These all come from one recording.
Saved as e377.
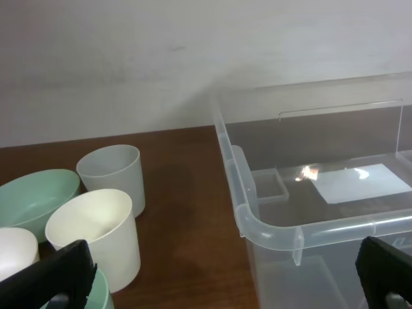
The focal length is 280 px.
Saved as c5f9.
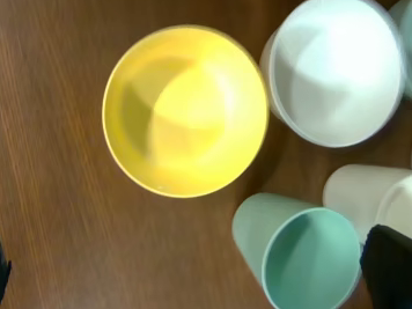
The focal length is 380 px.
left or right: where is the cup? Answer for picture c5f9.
right

